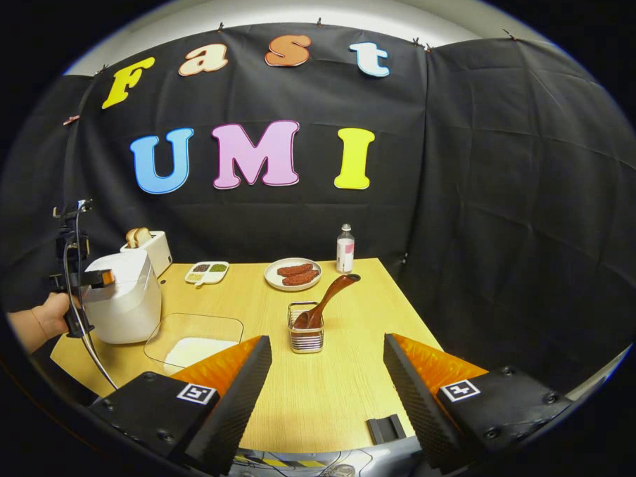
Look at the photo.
**Find the bottle. Give the pixel, then the depth in cm. It may not be in the frame, in which case answer "n/a".**
345,249, 76 cm

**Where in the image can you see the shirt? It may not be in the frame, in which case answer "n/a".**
n/a

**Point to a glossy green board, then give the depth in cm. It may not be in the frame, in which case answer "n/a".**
n/a

**Depth estimate for pixel 417,318, please. I need it in cm. Round it. Answer in a sentence.**
Measured from the camera, pixel 417,318 is 53 cm away.

**What's the z-distance of pixel 226,164 from the camera? I need it in cm. Round it. Answer in a sentence.**
Pixel 226,164 lies at roughly 83 cm from the camera.

**Which has the lower depth value, the wooden spoon or pixel 511,250? Answer in a sentence. It may not be in the frame, in which case answer "n/a".**
Looking at the wooden spoon and pixel 511,250, the camera sits closer to the wooden spoon.

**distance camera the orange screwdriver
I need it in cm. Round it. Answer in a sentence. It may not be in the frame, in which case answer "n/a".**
n/a

